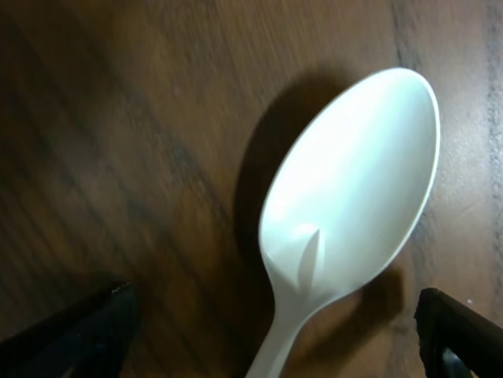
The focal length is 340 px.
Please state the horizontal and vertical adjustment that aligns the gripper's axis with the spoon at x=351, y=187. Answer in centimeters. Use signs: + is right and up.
[+2.0, +3.5]
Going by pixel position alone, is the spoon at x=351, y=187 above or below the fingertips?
above
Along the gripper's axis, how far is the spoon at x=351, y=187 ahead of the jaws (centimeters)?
0.7
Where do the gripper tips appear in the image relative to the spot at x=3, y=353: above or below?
above
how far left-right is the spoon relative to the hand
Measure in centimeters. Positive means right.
+2.0
